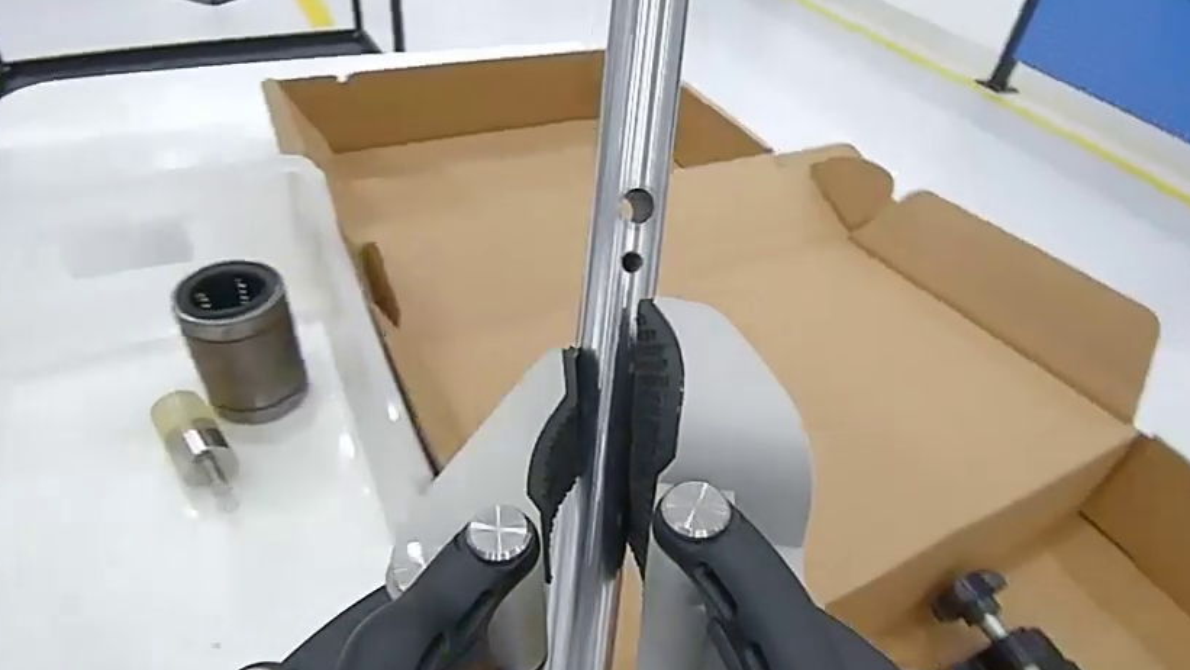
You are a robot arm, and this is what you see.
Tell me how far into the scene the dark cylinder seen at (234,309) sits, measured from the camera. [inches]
Approximately 12.5 in.
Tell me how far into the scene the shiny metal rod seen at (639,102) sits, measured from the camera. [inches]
Approximately 4.7 in.
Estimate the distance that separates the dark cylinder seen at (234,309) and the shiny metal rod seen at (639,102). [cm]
They're about 26.8 cm apart.
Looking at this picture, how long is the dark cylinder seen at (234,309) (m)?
I make the dark cylinder seen at (234,309) about 0.080 m.
